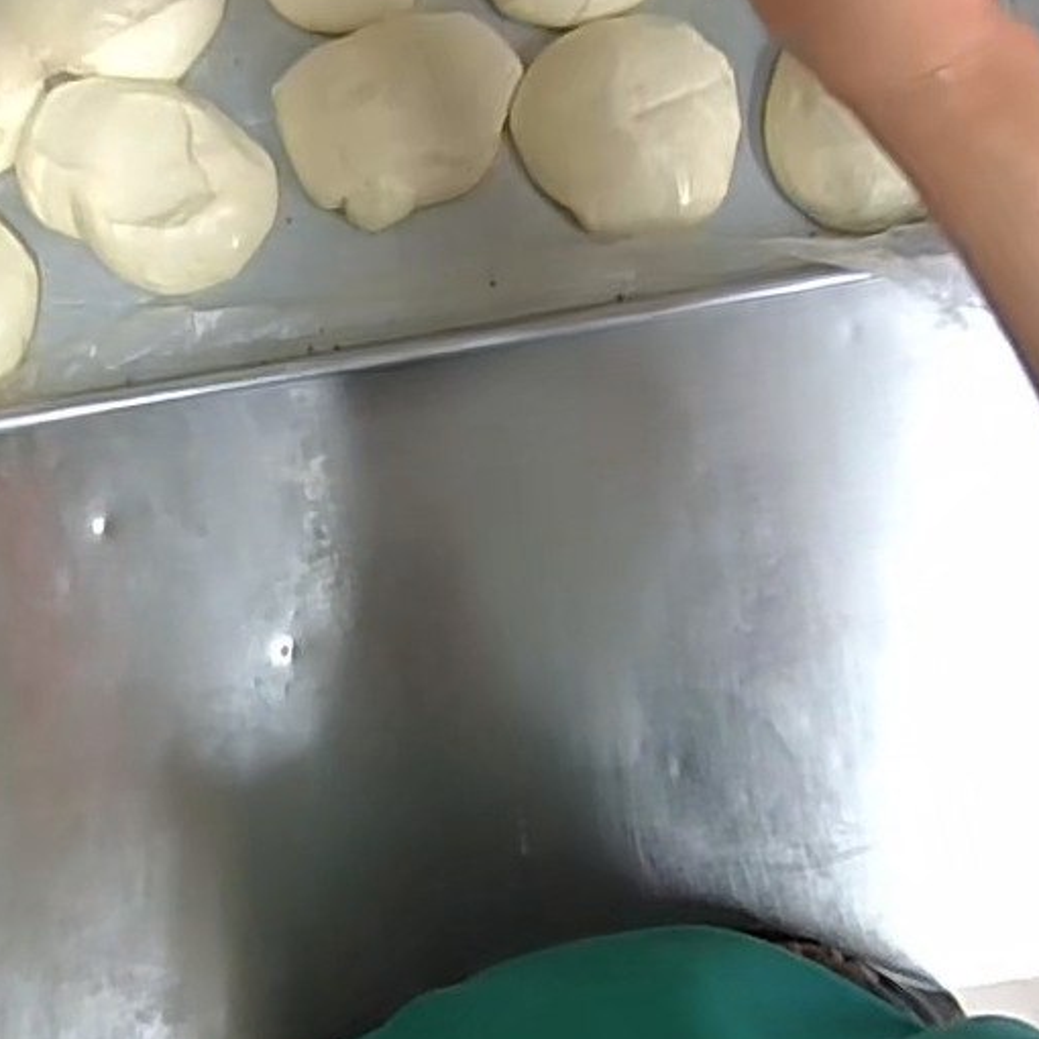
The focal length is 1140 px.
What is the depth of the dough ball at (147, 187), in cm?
53.6
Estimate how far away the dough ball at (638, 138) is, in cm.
55.4
